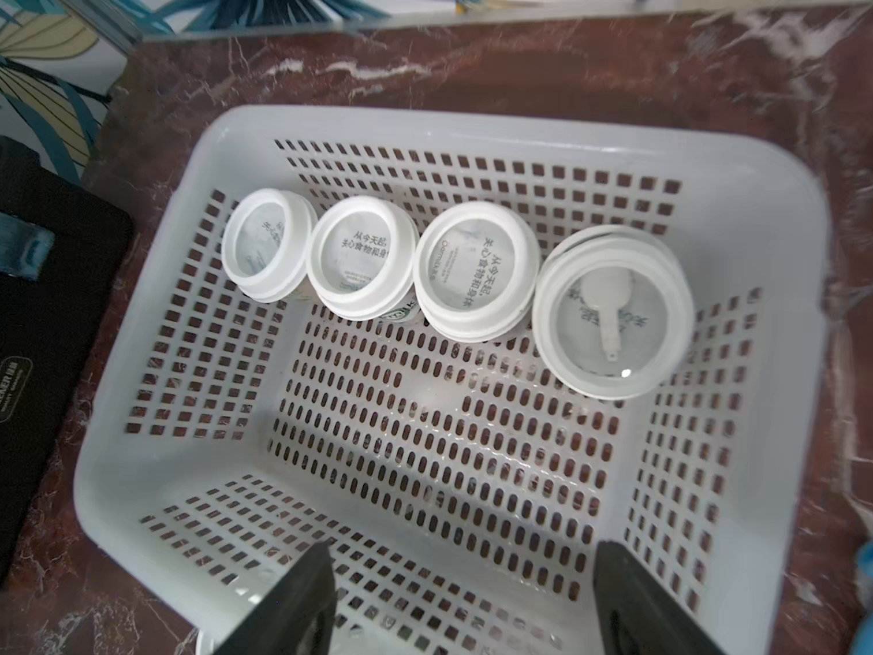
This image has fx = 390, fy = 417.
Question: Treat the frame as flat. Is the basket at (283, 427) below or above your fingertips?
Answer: Above.

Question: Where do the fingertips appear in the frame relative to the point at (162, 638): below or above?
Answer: Above.

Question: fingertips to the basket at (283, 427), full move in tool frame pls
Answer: 5.8 inches left, then 4.5 inches down, then 7.6 inches forward.

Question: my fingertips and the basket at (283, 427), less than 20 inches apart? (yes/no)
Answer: Yes.

